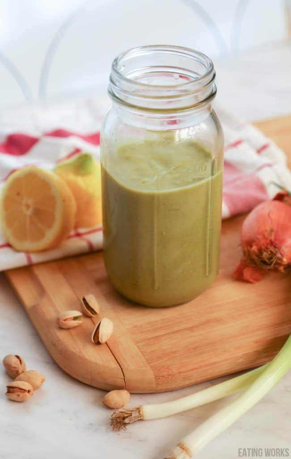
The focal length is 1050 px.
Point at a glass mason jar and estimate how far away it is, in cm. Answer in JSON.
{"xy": [161, 175], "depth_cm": 79.5}
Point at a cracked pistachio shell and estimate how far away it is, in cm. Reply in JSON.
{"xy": [32, 378], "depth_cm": 77.7}
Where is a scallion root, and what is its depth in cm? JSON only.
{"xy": [125, 417], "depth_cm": 74.2}
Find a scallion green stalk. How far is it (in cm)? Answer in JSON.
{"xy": [183, 402], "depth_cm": 75.3}
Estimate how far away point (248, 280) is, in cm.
87.0
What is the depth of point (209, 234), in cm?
83.6
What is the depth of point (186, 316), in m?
0.835
